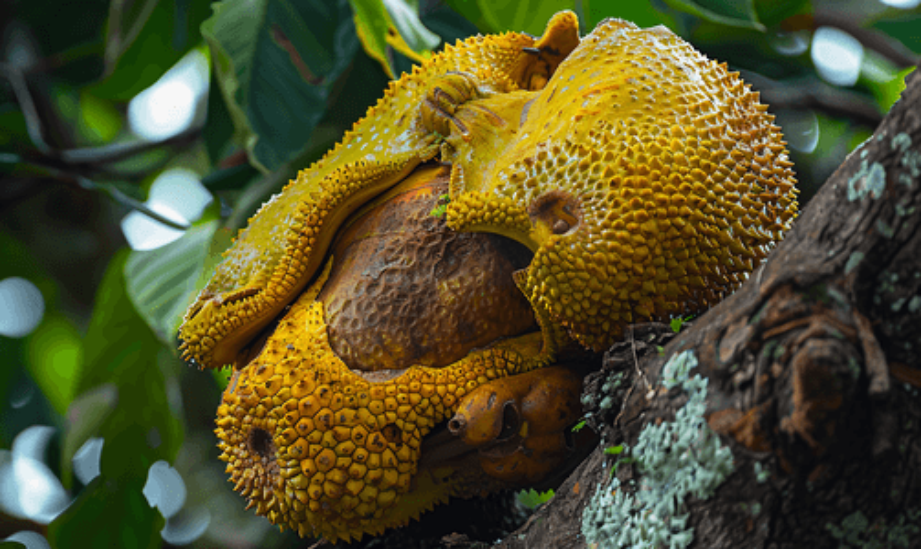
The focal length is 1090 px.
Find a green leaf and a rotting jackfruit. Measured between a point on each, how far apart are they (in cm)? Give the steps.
Green leaf: pixel (167, 279), depth ≈ 98.2 cm
Rotting jackfruit: pixel (509, 167), depth ≈ 67.2 cm
Gap across the image ≈ 30.3 cm
Depth gap = 98.2 - 67.2 = 31.0 cm
Distance = √(gap across the image² + depth gap²) = √(30.3² + 31.0²) = 43.3 cm
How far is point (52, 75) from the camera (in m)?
1.196
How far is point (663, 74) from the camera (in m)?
0.666
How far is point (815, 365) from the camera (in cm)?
53.4
